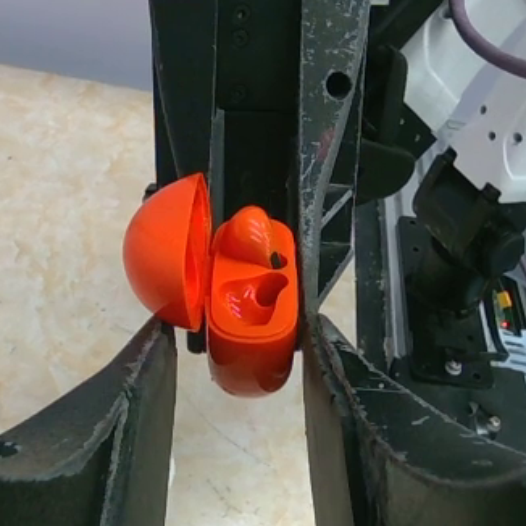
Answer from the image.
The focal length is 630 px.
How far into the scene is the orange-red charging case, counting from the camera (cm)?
14.2
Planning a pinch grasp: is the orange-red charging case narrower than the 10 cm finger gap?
Yes
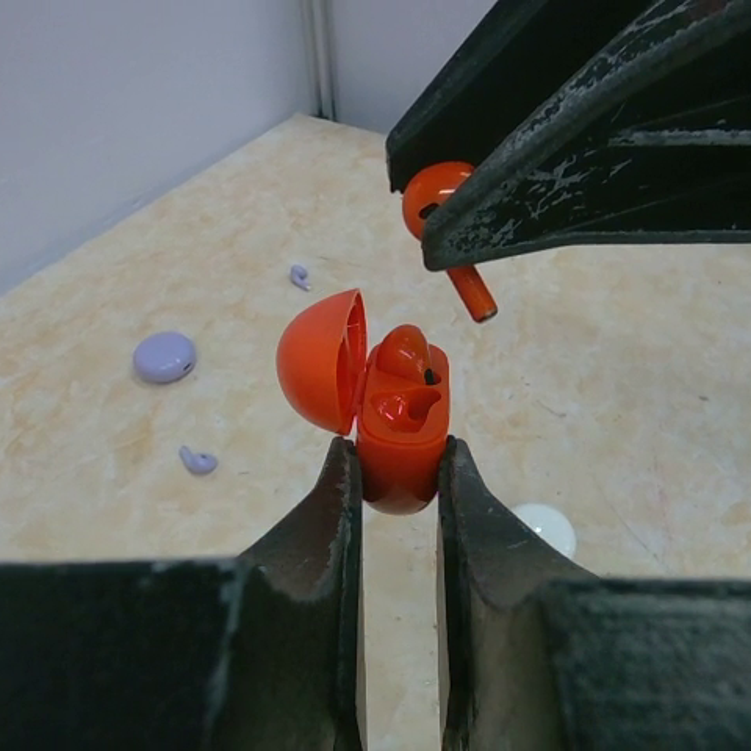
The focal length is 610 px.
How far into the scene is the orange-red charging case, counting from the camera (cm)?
12.2
